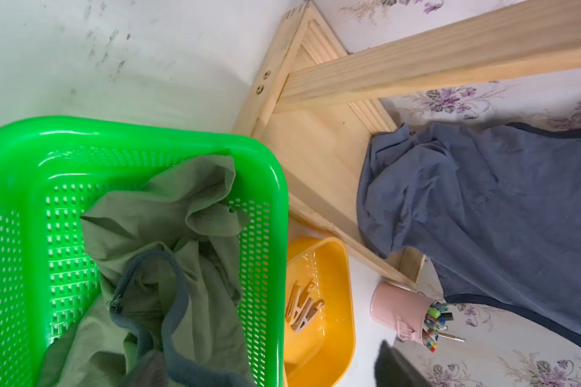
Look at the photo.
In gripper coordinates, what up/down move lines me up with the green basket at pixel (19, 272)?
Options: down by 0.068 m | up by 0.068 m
down by 0.068 m

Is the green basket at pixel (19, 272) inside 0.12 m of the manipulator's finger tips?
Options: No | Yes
No

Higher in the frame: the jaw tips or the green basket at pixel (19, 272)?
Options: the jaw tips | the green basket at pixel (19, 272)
the green basket at pixel (19, 272)

